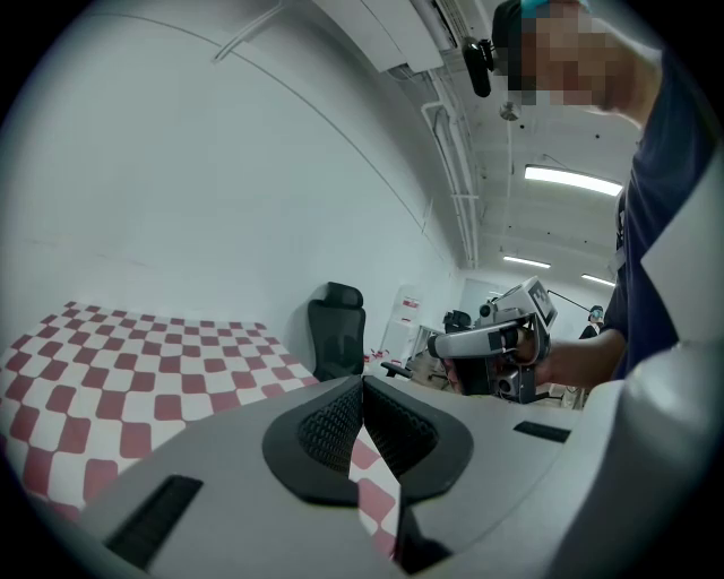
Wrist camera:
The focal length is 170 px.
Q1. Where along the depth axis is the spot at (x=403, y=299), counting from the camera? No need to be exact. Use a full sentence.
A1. Measured from the camera, the spot at (x=403, y=299) is 197 centimetres away.

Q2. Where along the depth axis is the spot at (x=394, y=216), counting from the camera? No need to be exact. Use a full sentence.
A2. Measured from the camera, the spot at (x=394, y=216) is 165 centimetres away.

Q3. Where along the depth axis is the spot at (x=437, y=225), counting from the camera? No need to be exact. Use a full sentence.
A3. Measured from the camera, the spot at (x=437, y=225) is 261 centimetres away.

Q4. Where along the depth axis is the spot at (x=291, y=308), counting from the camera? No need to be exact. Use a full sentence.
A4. Measured from the camera, the spot at (x=291, y=308) is 102 centimetres away.

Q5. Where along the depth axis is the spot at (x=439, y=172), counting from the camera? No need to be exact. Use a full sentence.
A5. Measured from the camera, the spot at (x=439, y=172) is 233 centimetres away.

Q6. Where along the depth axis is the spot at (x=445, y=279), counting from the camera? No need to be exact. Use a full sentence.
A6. Measured from the camera, the spot at (x=445, y=279) is 357 centimetres away.

